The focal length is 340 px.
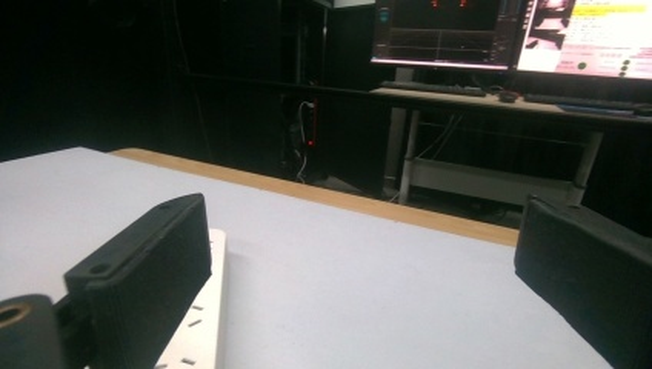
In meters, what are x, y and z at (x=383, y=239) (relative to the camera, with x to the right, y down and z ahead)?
(0.067, 0.063, 0.383)

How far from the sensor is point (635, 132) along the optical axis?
799mm

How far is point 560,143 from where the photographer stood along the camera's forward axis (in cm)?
177.1

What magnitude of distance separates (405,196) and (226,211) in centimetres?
151.7

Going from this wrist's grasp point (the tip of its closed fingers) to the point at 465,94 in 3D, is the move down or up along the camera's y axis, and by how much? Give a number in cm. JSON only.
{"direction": "up", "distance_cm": 39.0}

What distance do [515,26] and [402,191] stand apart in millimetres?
908

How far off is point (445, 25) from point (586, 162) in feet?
2.818

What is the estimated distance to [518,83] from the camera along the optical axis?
60.96 inches

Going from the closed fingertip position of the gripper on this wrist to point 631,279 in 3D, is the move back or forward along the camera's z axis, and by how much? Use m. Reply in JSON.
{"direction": "back", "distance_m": 0.049}

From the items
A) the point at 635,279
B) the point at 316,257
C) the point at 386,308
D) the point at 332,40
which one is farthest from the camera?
the point at 332,40

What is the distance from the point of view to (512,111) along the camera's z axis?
0.914 m

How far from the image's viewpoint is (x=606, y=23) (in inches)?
50.23

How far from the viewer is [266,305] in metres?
0.270

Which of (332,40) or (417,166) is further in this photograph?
(332,40)

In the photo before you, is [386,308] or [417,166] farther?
[417,166]

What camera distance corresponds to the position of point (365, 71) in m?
2.026

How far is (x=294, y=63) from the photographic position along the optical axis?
1.958m

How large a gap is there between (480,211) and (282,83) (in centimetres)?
154.8

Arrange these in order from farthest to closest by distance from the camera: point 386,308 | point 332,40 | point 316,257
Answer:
point 332,40
point 316,257
point 386,308

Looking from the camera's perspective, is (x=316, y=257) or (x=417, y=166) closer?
(x=316, y=257)

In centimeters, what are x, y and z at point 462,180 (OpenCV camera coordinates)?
(65.6, -1.7, 160.3)

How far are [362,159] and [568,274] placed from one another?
2.134m

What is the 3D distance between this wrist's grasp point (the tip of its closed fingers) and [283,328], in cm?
17.4

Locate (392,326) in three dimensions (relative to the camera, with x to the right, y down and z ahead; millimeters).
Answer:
(52, 110, 257)

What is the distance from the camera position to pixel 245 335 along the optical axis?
0.784 ft

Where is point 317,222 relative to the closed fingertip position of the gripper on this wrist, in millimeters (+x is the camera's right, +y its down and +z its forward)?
(-19, 40, 298)

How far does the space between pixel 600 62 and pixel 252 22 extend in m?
1.451
